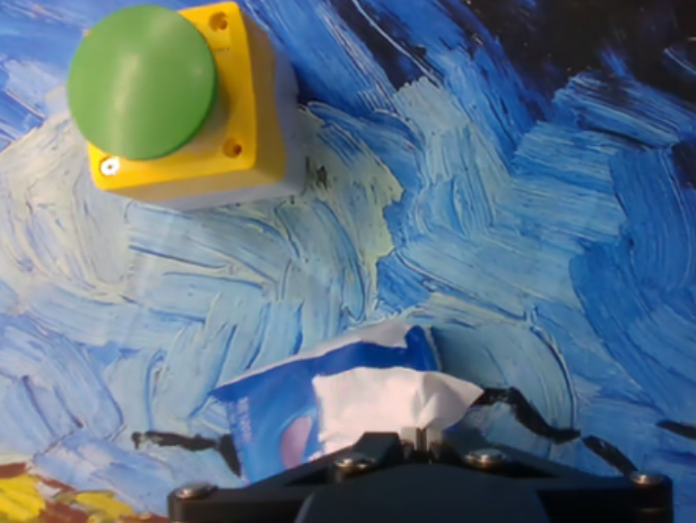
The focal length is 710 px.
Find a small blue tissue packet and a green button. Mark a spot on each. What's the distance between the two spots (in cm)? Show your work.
Small blue tissue packet: pixel (356, 386), depth ~ 24.7 cm
Green button: pixel (142, 76), depth ~ 26.3 cm
Gap across the image ~ 13.7 cm
Depth gap = 26.3 - 24.7 = 1.6 cm
Distance = sqrt(gap across the image**2 + depth gap**2) = sqrt(13.7**2 + 1.6**2) = 13.8 cm
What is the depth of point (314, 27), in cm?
35.0
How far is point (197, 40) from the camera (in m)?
0.265
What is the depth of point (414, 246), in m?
0.331
